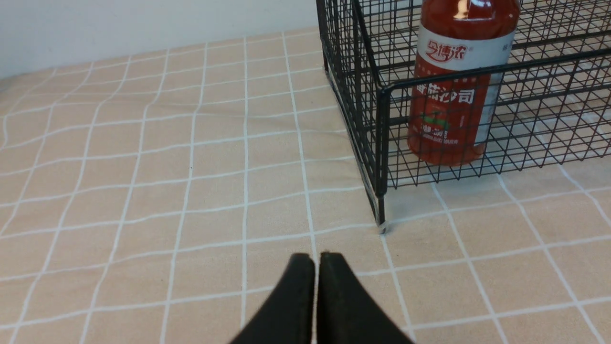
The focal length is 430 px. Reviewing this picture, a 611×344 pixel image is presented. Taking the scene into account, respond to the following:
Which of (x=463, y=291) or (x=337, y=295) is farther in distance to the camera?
(x=463, y=291)

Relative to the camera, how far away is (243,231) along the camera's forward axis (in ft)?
1.012

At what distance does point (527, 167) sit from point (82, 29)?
20.25 inches

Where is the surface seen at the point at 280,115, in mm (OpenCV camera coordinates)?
(-26, -60, 417)

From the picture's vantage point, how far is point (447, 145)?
11.47 inches

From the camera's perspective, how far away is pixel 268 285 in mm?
272

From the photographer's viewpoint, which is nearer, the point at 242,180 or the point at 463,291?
the point at 463,291

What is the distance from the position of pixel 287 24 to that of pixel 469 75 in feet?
1.212

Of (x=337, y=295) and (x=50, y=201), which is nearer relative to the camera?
(x=337, y=295)

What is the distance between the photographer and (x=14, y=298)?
0.283 metres

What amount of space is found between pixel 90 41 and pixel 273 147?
12.67 inches

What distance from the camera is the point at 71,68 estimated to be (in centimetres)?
54.2

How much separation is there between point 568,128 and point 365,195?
16.7 cm

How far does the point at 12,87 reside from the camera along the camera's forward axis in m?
0.506

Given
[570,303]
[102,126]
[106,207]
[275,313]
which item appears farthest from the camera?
[102,126]

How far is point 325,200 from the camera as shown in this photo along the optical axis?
0.324 m

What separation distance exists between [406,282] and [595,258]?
0.116 metres

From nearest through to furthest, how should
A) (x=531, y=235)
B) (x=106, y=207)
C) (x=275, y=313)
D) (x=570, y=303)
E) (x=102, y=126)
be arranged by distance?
(x=275, y=313) → (x=570, y=303) → (x=531, y=235) → (x=106, y=207) → (x=102, y=126)

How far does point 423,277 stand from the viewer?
10.49 inches

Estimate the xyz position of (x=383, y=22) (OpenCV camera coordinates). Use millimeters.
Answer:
(94, -192, 538)

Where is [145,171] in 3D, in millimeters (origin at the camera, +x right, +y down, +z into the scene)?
(-137, -5, 367)

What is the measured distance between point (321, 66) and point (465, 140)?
0.236m

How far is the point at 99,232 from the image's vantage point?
321 mm
